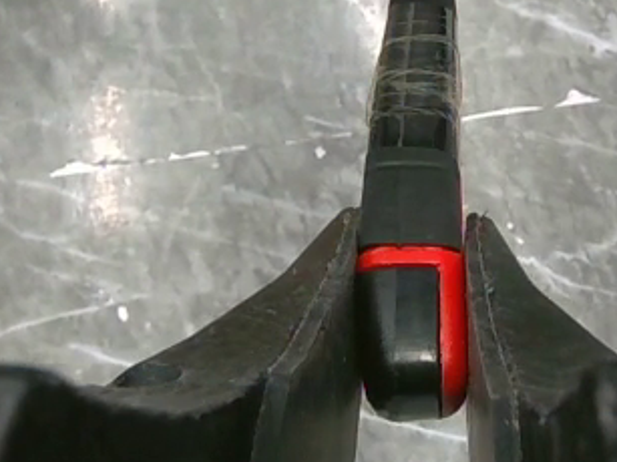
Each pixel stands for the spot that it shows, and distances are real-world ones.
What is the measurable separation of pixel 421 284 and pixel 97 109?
40.1cm

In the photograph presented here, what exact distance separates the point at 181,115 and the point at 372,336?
1.261 feet

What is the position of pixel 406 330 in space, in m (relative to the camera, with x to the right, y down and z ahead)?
(0.014, 0.014, 0.115)

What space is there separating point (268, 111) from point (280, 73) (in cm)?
2.5

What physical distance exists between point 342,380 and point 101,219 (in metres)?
0.380

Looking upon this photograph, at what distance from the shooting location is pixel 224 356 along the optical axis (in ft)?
0.287

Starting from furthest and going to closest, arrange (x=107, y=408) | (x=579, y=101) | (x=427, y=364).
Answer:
(x=579, y=101), (x=427, y=364), (x=107, y=408)

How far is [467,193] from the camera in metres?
0.469

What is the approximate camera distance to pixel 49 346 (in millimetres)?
477

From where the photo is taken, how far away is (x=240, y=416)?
0.216ft

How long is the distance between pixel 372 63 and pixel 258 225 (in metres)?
0.119

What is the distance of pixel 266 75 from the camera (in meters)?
0.481

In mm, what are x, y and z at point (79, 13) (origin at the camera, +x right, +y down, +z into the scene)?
(-137, -132, 491)

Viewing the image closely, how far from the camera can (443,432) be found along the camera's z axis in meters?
0.459

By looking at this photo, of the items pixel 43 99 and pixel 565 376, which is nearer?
pixel 565 376

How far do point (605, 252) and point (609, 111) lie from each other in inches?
3.46

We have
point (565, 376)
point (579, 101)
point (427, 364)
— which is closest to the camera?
point (565, 376)

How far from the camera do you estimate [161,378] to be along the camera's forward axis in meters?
0.080

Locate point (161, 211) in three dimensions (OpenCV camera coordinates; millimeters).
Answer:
(-83, -12, 479)

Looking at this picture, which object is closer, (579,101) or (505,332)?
(505,332)

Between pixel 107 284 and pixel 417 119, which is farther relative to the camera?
pixel 107 284

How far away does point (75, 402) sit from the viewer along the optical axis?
4.4 centimetres

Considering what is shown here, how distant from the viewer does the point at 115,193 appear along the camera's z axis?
48.1 cm
